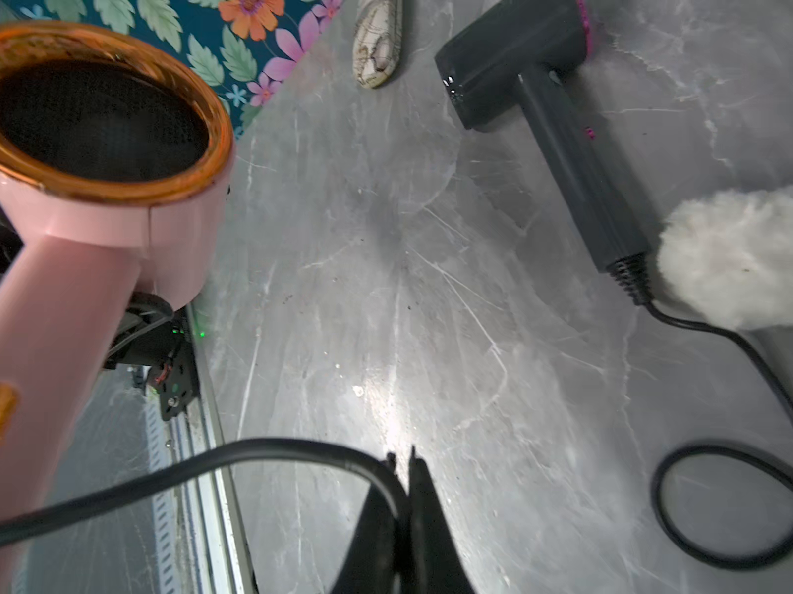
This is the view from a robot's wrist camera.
Would a ruler show the handle at (606,223) as wider than 2 inches? No.
What depth would a depth sensor at the camera report for the handle at (606,223)? Tell me briefly. Roughly 9 inches.
how long the handle at (606,223) in real life
Tell me briefly. My estimate is 6 inches.
Q: distance between the handle at (606,223) and the grey hair dryer at (507,60)? Tell me briefly. It comes to 6 inches.
Guess how far the grey hair dryer at (507,60) is from the lens. Tell me briefly. It's about 11 inches away.
